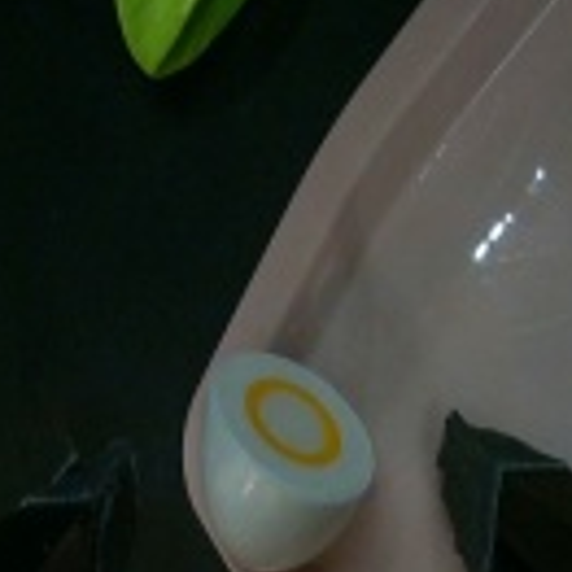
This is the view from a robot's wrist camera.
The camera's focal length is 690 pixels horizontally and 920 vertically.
Which is nearer to the camera, would you say: the spot at (x=106, y=120) or the spot at (x=246, y=242)? the spot at (x=246, y=242)
please estimate depth for the spot at (x=41, y=67) 246 millimeters
Find the difference in distance from the camera, the spot at (x=181, y=32) versus the spot at (x=438, y=569). 36 millimeters
what depth is the spot at (x=272, y=286) at 176 millimeters
